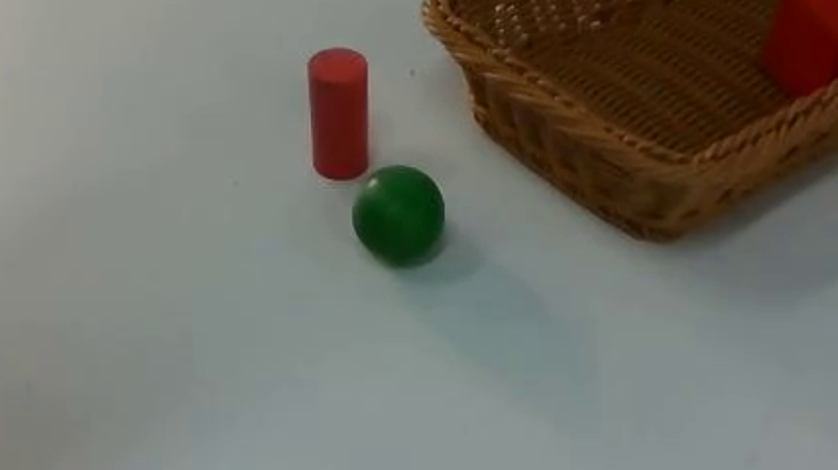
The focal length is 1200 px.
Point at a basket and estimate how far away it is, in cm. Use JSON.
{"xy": [606, 42], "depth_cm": 67.4}
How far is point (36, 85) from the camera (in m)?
0.667
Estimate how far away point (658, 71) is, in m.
0.654
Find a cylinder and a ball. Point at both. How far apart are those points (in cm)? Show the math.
Cylinder: at (335, 71), depth ≈ 57.5 cm
Ball: at (400, 209), depth ≈ 54.5 cm
Offset across the image ≈ 7.6 cm
Depth offset = 57.5 − 54.5 = 3.0 cm
Total distance = √(offset across the image² + depth offset²) = √(7.6² + 3.0²) = 8.2 cm
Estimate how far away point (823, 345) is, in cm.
52.8
